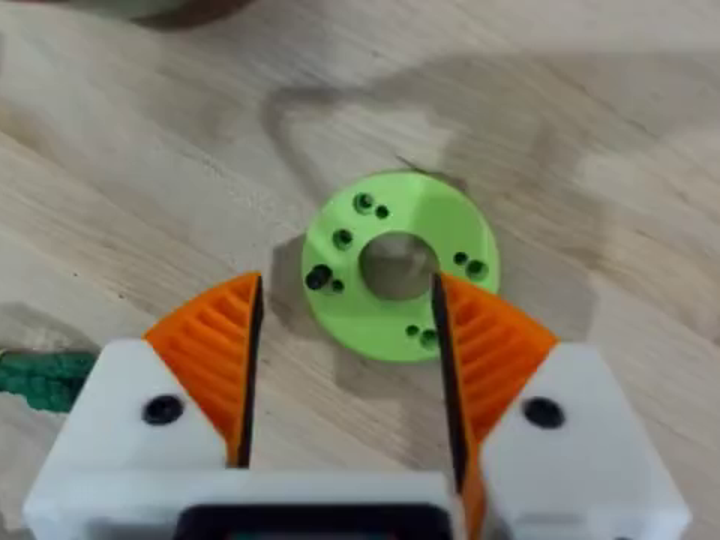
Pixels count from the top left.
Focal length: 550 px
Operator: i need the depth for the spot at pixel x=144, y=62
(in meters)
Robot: 0.258 m
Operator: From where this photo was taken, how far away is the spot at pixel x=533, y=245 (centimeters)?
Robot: 25.9 cm
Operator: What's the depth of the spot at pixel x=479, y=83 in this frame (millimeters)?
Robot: 245 mm
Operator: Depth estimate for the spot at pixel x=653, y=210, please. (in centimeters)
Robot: 25.0 cm
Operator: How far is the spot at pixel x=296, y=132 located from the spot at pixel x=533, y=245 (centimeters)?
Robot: 12.3 cm
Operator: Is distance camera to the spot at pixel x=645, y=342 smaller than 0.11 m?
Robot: Nope
